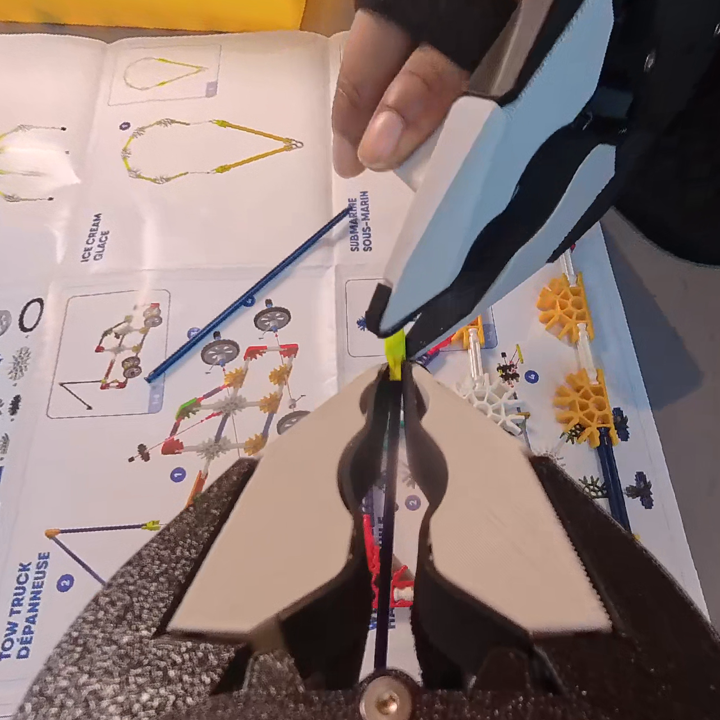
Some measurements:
the lime-green connector at <395, 349> depth value (m) ... 0.15
farther from viewpoint the thin dark rod at <386, 521> vs the loose blue rod at <251, 294> ... loose blue rod
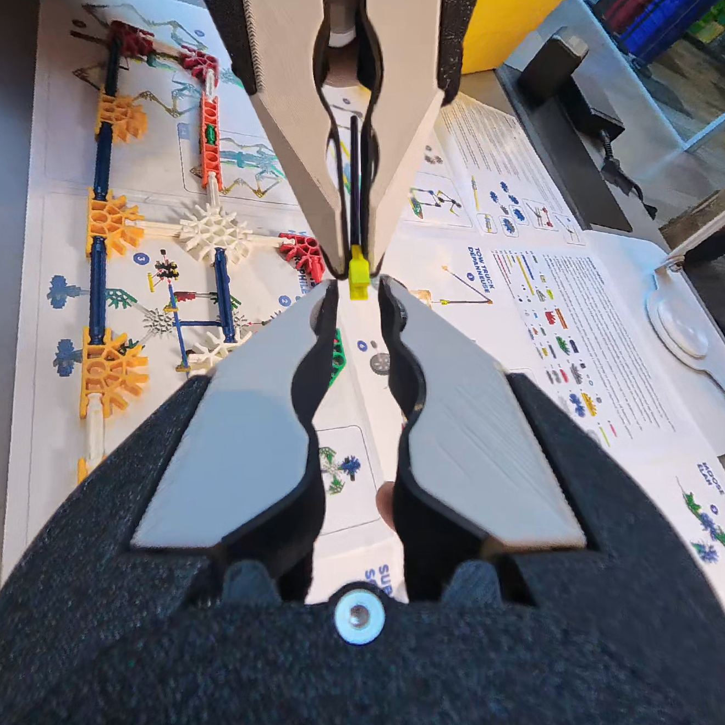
the rod at <358, 273> depth value (m) ... 0.15
farther from viewpoint pixel <648, 31> vs pixel <593, 401> ... pixel <648, 31>
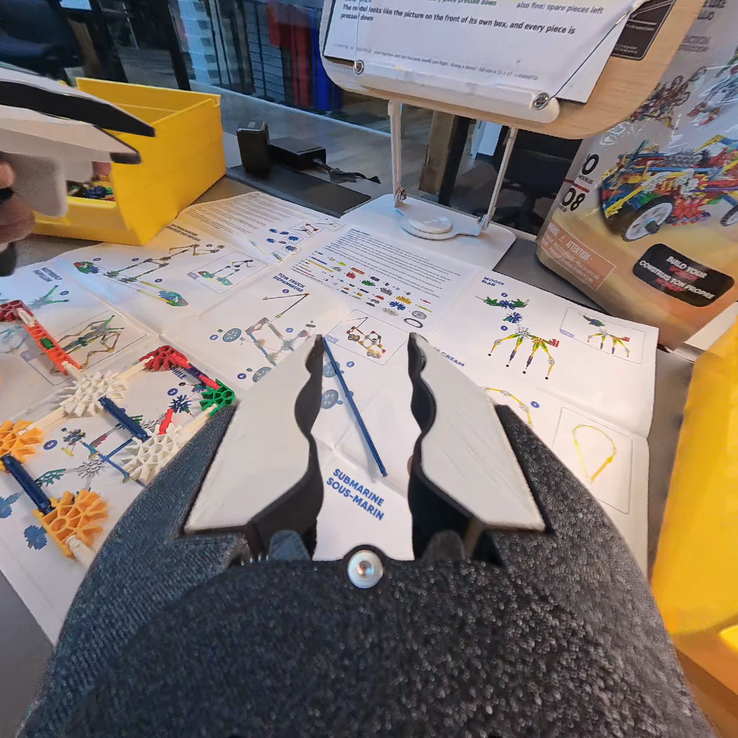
the thin blue rod at <353, 407> depth value (m) ... 0.23
farther from viewpoint pixel <529, 536> vs the black adapter at <255, 147> ... black adapter at <255, 147>
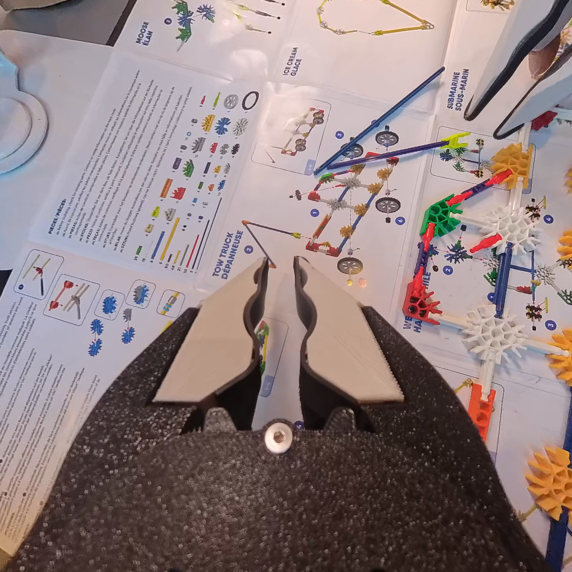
the paper instruction sheet at <192, 92> depth value (m) ... 0.22
farther from viewpoint the yellow-green clip at <455, 141> vs pixel <372, 30> ... pixel <372, 30>
